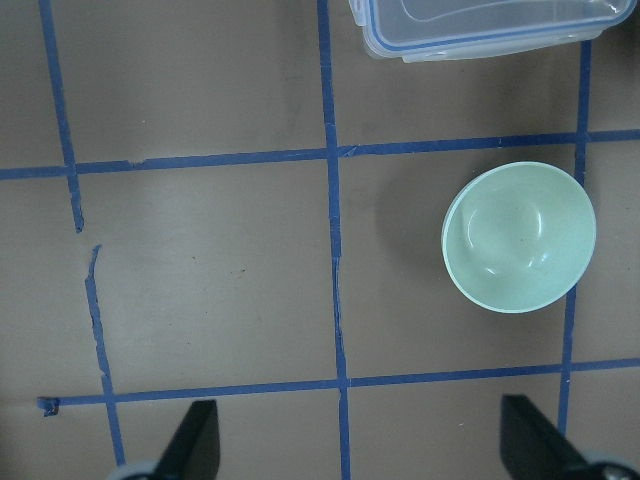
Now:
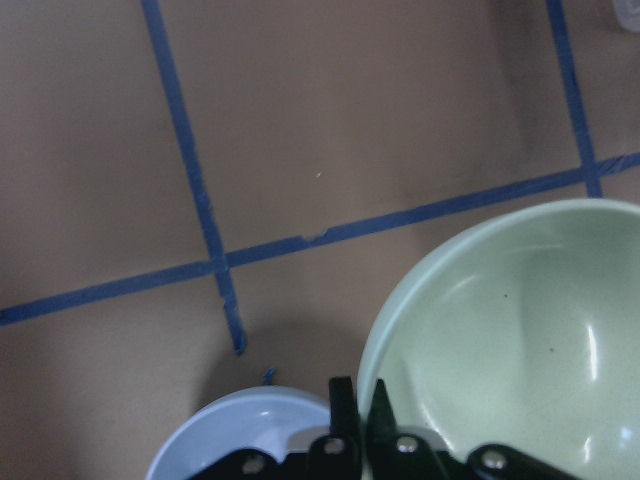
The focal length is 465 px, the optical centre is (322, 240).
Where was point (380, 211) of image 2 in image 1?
[183, 154]
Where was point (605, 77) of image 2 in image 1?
[352, 88]
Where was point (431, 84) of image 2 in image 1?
[228, 72]
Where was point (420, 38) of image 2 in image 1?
[223, 38]
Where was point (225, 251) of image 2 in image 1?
[76, 162]
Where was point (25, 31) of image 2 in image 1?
out of view
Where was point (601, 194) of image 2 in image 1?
[338, 169]
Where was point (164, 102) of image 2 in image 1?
[43, 53]
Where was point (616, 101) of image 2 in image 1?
[358, 106]
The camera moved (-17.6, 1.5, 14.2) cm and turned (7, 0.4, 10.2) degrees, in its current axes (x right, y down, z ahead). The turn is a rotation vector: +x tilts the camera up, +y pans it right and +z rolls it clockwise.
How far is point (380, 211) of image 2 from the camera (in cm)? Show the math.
Same point in image 1: (183, 154)
Lens distortion: small
Corrected for the turn = (183, 154) rotated by (-7, -0.4, -10.2) degrees = (173, 237)
Shift in x = 173 − 380 = -207 px
Pixels from centre = 173 − 322 = -149 px
Depth = (focal length × move right − pixels from centre × move ahead) ÷ shift = (465 × (-17.6) − (-149) × 14.2) ÷ (-207) = (-8184 − (-2115.8)) ÷ (-207) = -6068.2 ÷ (-207) = 29.3 cm
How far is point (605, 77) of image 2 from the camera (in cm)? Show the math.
Same point in image 1: (352, 88)
Lens distortion: small
Corrected for the turn = (352, 88) rotated by (-7, -0.4, -10.2) degrees = (326, 146)
Shift in x = 326 − 605 = -279 px
Pixels from centre = 326 − 322 = 4 px
Depth = (focal length × move right − pixels from centre × move ahead) ÷ shift = (465 × (-17.6) − 4 × 14.2) ÷ (-279) = (-8184 − 56.8) ÷ (-279) = -8240.8 ÷ (-279) = 29.5 cm
